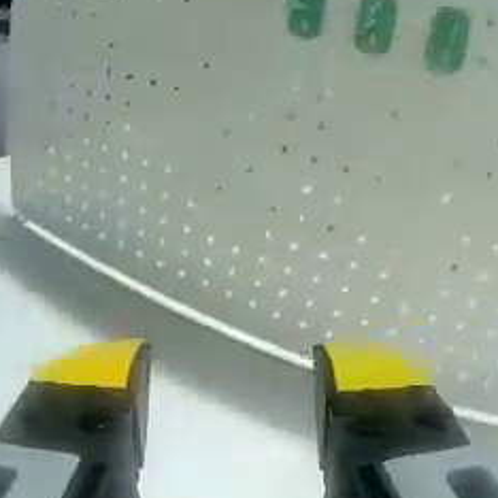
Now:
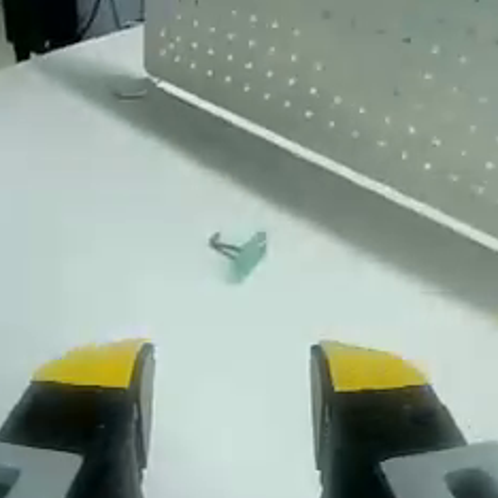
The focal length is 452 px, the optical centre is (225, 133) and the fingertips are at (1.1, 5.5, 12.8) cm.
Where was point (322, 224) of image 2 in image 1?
[174, 371]
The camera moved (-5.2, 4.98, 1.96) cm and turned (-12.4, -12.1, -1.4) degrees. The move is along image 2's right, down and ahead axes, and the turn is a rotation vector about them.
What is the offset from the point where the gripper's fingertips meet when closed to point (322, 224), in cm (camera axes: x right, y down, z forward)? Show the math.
Match in image 1: (174, 371)
Lens distortion: too large to triangulate
Depth: about 37.5 cm
Right of the camera: about 8.3 cm
Down from the camera: about 7.8 cm
From the fingertips = (right, down, depth) - fingertips = (8.3, 7.8, 37.5) - (1.1, 5.5, 12.8) = (7.2, 2.3, 24.7) cm
Between the fingers? no
